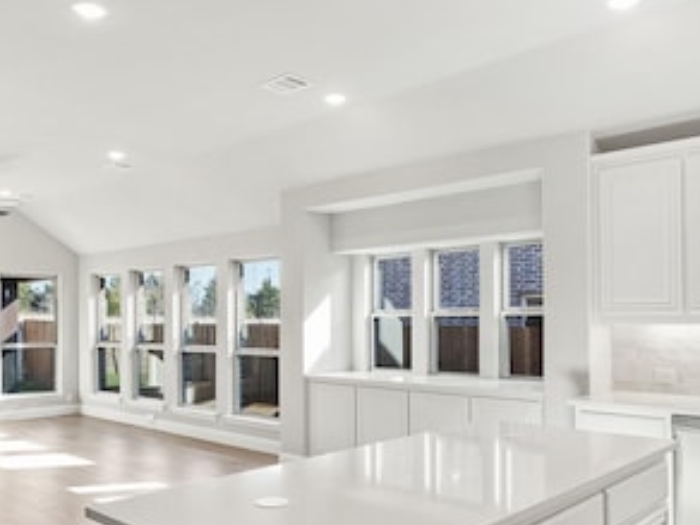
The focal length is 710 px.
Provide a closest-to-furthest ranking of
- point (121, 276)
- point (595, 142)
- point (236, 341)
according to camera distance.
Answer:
point (595, 142) < point (236, 341) < point (121, 276)

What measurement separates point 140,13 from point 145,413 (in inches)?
257

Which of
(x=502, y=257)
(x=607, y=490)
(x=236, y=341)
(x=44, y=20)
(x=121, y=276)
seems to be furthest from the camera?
(x=121, y=276)

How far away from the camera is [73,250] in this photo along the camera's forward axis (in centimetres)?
1024

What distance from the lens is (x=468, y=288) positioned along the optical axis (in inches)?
242

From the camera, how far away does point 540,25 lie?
371 cm

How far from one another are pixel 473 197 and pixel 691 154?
191cm

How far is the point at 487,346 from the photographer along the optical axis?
589cm

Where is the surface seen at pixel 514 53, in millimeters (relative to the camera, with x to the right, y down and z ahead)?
(914, -1156, 4097)

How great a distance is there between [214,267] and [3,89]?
399 cm

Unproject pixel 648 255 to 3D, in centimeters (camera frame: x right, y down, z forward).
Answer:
(179, -3, 432)

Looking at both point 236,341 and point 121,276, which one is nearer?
point 236,341

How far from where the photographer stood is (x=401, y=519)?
1726mm

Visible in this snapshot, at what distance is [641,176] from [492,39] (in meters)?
1.29

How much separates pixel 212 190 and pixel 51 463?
312cm

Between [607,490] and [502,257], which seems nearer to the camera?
[607,490]

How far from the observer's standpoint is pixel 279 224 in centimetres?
742

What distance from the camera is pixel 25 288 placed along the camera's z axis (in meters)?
9.90

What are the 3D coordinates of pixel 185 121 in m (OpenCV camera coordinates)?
(-1.26, -1.07, 5.45)

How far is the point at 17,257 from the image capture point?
9.63 metres

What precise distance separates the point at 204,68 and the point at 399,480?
303cm

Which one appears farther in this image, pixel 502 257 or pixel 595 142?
pixel 502 257

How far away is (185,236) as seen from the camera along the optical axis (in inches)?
337
